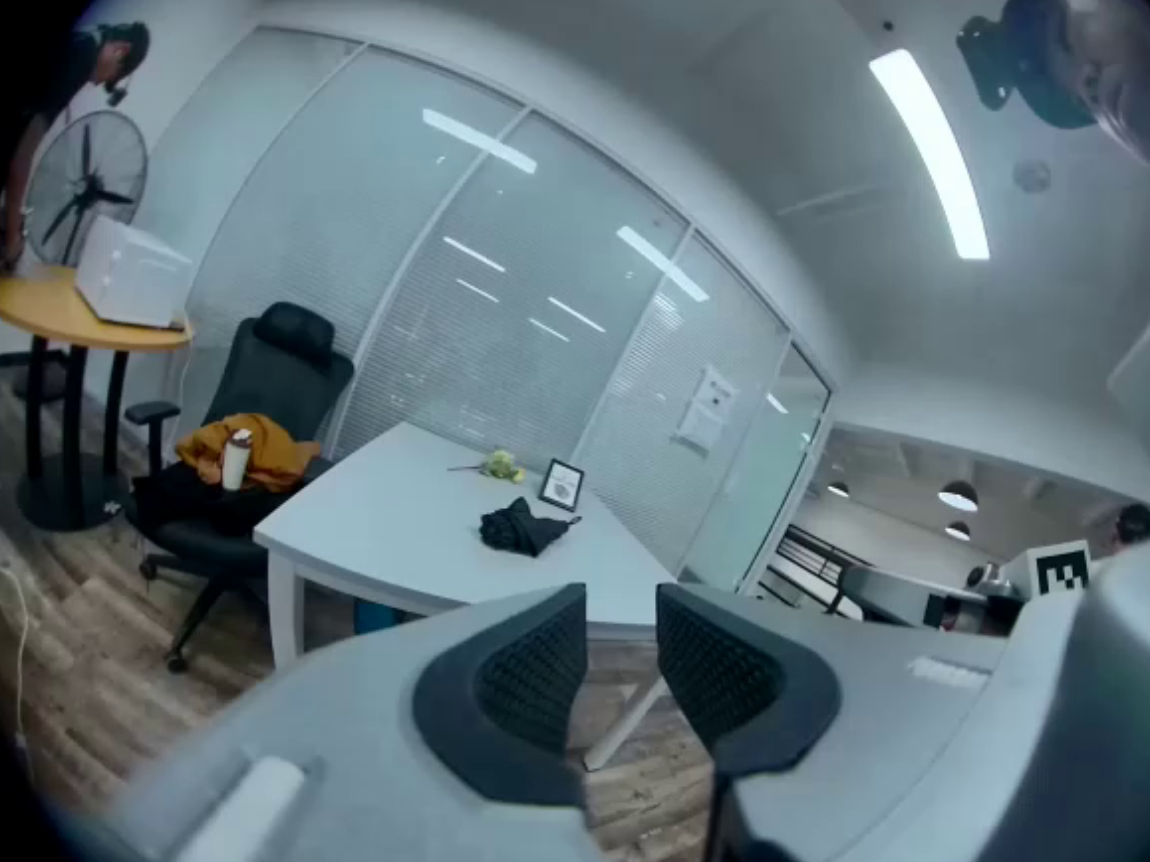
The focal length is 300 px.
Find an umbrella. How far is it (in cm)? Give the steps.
Position in the image: (525, 527)
Edges: (486, 513), (552, 541)
Apparent size = sqrt((552 - 486)^2 + (541 - 513)^2) = 72 px
Real size ≈ 17.4 cm
Distance from the camera = focal length * real size / apparent size = 300 * 17.4 / 72 = 72.5 cm
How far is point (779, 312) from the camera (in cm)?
197.1
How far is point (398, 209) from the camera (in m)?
0.928
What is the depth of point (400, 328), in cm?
107.8
